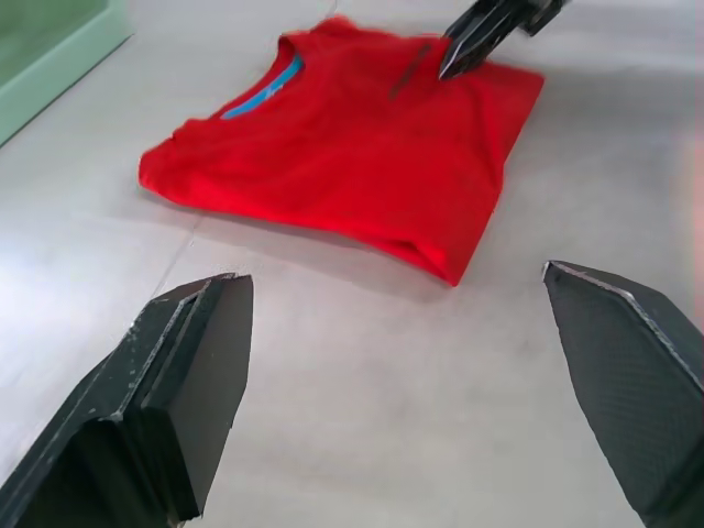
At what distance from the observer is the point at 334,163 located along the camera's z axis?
0.853 ft

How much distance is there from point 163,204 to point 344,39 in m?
0.194

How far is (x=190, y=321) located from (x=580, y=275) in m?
0.070

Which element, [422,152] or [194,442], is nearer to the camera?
[194,442]

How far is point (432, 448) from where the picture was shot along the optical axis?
0.166m

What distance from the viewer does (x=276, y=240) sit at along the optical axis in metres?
0.233

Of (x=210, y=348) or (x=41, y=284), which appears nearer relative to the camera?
(x=210, y=348)

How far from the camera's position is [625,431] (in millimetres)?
70

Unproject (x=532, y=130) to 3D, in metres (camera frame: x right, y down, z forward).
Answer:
(0.120, -0.088, 0.287)

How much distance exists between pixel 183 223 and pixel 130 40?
9.50 inches

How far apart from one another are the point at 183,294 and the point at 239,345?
0.64 inches

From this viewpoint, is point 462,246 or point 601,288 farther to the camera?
point 462,246

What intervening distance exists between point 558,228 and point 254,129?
0.195 m

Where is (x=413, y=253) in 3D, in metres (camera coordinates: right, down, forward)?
(0.031, -0.005, 0.223)

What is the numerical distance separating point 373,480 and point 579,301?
11.2 cm

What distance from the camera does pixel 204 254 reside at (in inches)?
8.97

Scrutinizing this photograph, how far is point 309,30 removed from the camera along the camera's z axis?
14.70 inches

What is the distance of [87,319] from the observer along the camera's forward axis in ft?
0.672

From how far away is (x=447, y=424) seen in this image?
0.172 meters

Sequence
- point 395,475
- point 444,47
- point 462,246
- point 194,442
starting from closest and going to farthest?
point 194,442 < point 395,475 < point 462,246 < point 444,47

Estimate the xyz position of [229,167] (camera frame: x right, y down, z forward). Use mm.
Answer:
(-74, -56, 256)

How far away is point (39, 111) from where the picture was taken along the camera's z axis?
0.307 m

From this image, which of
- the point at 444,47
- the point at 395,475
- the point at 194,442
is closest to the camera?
the point at 194,442
